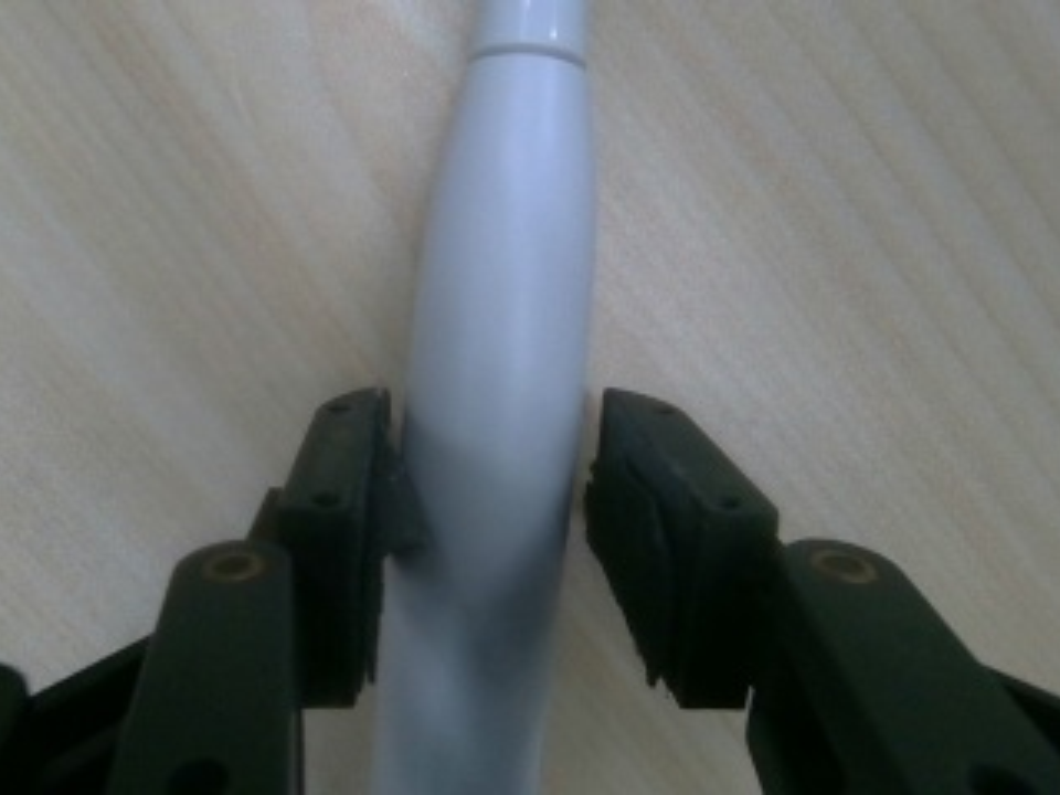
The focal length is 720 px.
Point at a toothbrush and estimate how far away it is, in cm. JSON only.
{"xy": [498, 356], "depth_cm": 8.3}
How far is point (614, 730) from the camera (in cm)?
12.7
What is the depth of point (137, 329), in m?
0.12
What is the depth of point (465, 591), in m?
0.09
